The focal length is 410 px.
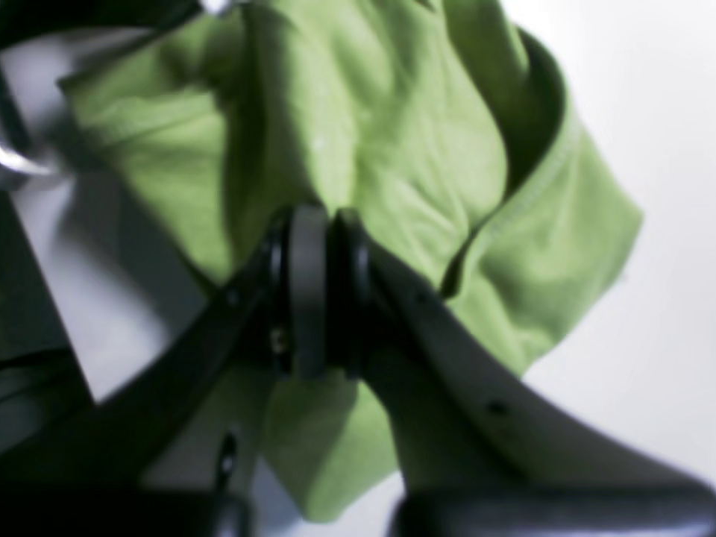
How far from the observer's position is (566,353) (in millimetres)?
205

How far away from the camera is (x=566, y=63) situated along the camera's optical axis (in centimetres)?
20.5

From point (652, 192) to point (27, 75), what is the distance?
0.297 metres

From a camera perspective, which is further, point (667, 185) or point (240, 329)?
point (667, 185)

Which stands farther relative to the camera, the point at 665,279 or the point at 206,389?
the point at 665,279

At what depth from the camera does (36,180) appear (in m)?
0.169

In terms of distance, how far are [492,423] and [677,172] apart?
8.75 inches

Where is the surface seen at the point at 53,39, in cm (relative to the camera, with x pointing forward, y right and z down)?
(17.0, -13.5, -10.2)

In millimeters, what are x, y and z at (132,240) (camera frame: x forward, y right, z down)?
(175, -101, -12)

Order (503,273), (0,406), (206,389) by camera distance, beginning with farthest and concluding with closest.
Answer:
(0,406)
(503,273)
(206,389)

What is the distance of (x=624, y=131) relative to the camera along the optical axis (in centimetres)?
20.9

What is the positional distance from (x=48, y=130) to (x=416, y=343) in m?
0.192

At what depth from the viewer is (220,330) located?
74mm

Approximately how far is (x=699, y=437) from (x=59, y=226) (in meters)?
0.322

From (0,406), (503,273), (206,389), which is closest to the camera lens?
(206,389)

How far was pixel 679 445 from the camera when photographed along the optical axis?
0.699 feet

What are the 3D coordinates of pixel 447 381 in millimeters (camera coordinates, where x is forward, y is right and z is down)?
(62, 13, 17)

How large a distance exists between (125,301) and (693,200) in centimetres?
27.7

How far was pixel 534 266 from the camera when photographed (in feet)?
0.540

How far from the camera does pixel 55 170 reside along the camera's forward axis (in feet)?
0.559

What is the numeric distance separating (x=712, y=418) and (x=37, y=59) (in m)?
0.363

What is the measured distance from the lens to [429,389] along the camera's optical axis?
68mm

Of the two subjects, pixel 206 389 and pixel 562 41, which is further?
pixel 562 41
